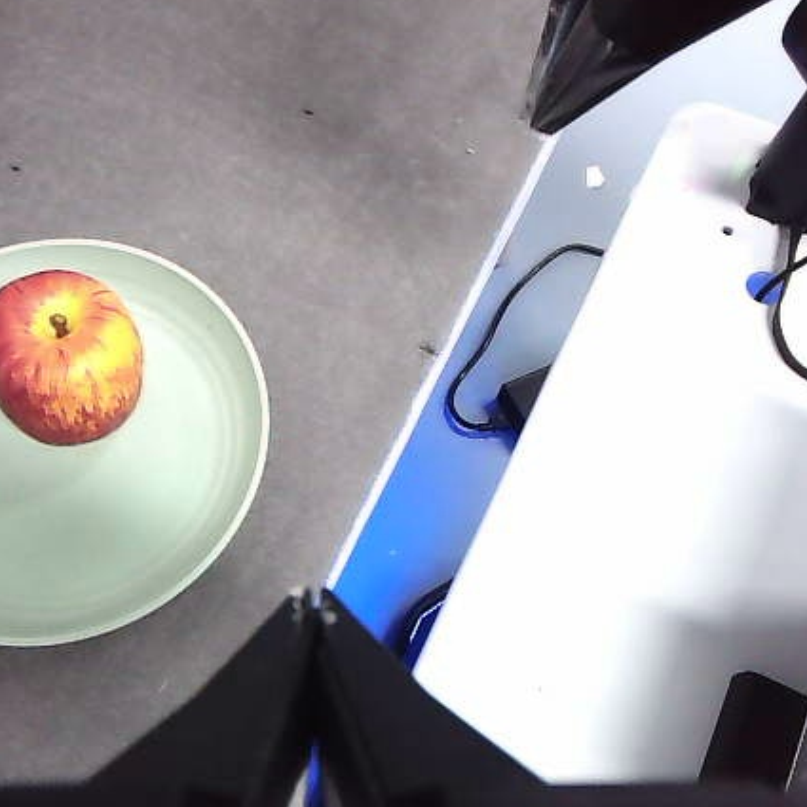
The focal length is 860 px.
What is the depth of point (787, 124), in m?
0.420
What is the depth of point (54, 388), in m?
0.323
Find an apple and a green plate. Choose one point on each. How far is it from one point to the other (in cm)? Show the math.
Apple: pixel (59, 346), depth: about 32.0 cm
Green plate: pixel (4, 538), depth: about 39.8 cm
Difference in the image plane: about 9.3 cm
Depth difference = 39.8 - 32.0 = 7.8 cm
Total distance = sqrt(difference in the image plane^2 + depth difference^2) = sqrt(9.3^2 + 7.8^2) = 12.1 cm
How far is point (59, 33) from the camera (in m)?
0.505
